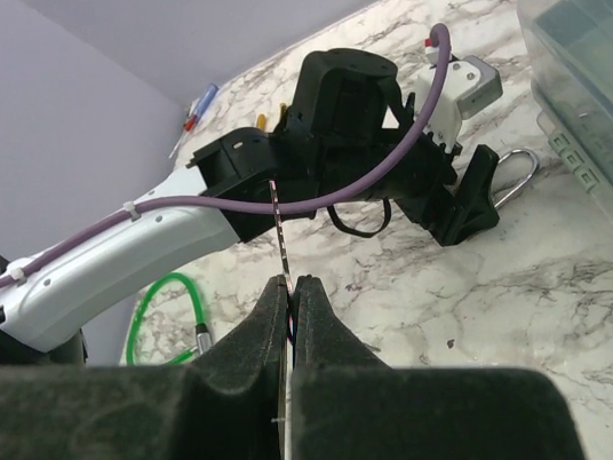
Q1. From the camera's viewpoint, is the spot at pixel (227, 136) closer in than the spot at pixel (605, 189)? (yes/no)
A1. No

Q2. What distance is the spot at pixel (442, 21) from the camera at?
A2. Around 0.638 meters

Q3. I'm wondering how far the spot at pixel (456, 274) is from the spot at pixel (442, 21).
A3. Around 0.385 meters

